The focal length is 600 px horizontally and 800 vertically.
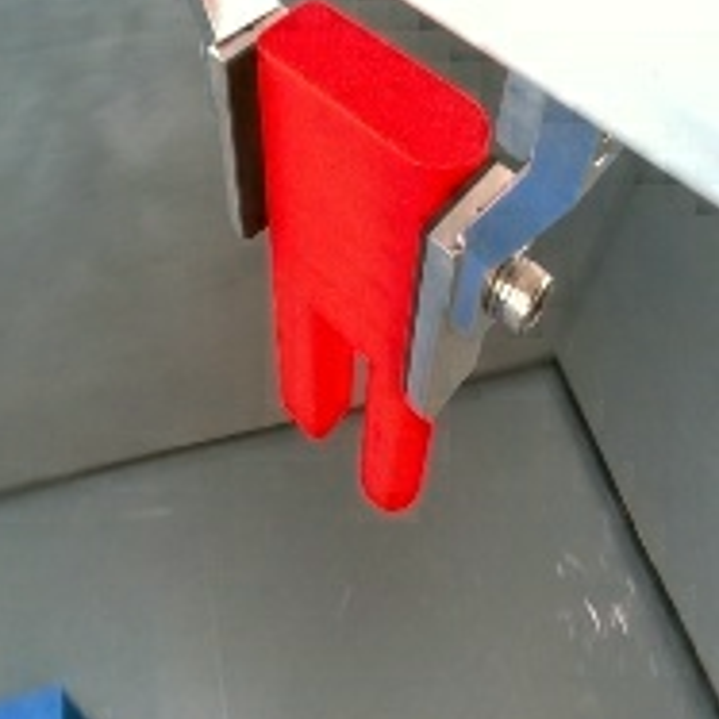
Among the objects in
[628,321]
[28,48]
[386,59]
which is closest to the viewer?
[386,59]

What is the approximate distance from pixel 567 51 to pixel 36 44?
1.069ft

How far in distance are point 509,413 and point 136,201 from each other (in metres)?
0.26

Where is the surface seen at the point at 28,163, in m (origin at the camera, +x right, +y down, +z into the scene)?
(-0.182, -0.081, 0.321)

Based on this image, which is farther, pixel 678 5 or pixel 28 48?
pixel 28 48

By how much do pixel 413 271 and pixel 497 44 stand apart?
0.142 ft

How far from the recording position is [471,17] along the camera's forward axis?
3.35 inches

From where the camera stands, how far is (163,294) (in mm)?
348

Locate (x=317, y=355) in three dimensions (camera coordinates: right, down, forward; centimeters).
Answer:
(-1.2, -0.1, 16.7)

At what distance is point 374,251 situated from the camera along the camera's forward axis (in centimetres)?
12.7

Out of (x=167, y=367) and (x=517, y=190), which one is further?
(x=167, y=367)

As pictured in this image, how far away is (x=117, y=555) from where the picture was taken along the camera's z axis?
333 mm

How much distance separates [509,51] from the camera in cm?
8.3

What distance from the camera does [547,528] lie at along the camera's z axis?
14.48 inches

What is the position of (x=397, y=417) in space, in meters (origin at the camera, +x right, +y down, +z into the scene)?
(0.010, 0.011, 0.157)

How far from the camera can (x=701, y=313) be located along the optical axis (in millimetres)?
370

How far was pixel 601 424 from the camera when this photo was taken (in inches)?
15.41

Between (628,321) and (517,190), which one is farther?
(628,321)

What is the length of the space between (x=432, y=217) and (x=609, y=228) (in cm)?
34.6

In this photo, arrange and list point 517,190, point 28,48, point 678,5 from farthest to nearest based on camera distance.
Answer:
point 28,48
point 517,190
point 678,5

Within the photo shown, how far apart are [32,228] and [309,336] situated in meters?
0.24

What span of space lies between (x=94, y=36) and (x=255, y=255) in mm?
125

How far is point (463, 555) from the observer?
35.4 cm
